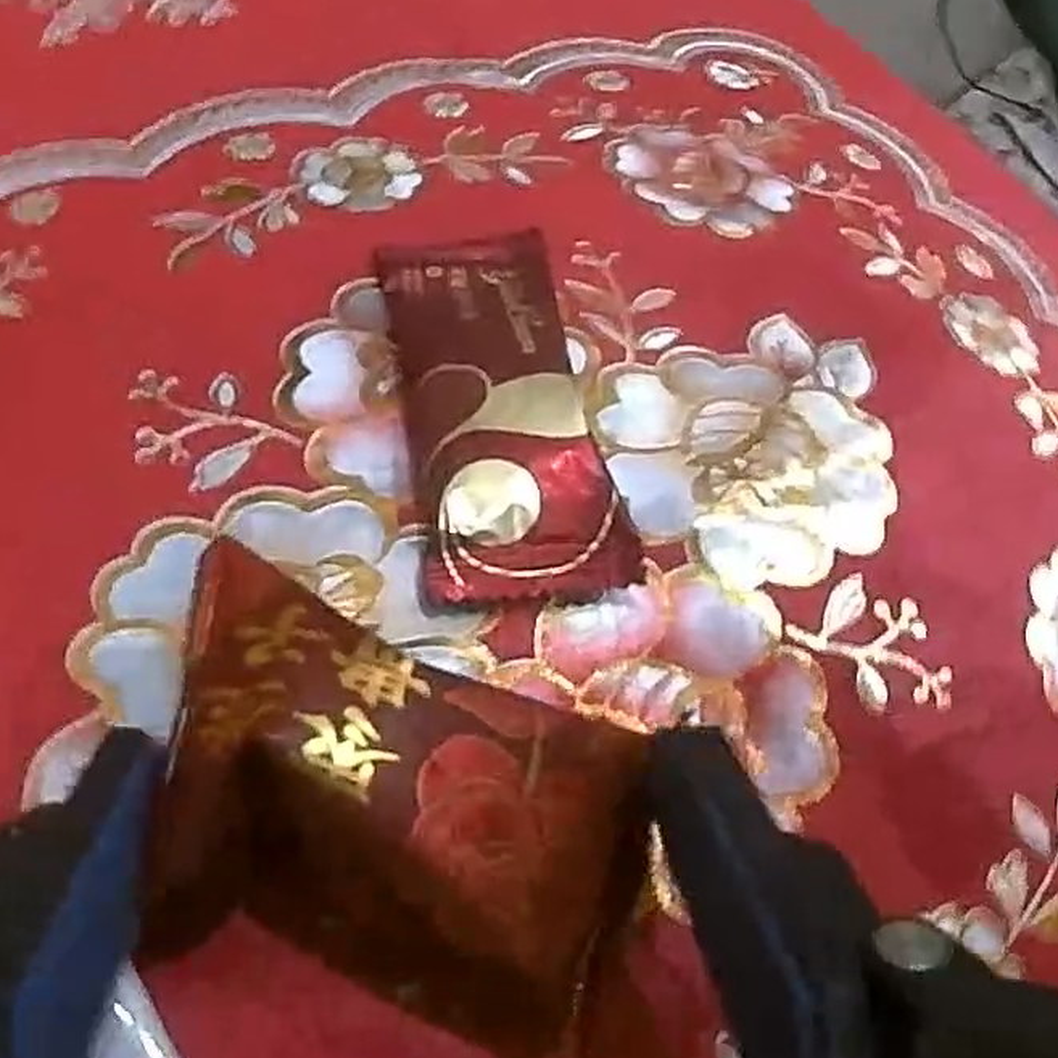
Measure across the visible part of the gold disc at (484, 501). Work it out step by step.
Actual size ~ 1.5 cm
Edge pixels: (442, 501), (540, 501)
Apparent size = 540 - 442 = 98 px
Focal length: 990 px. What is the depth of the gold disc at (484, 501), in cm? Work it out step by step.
Distance = focal length * actual size / apparent size = 990 * 1.5 / 98 = 15.2 cm
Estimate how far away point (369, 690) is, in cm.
11.4
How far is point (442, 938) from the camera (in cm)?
11.0
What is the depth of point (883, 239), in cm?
22.3
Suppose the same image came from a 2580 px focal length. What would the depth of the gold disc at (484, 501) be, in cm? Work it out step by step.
Distance = focal length * actual size / apparent size = 2580 * 1.5 / 98 = 39.5 cm
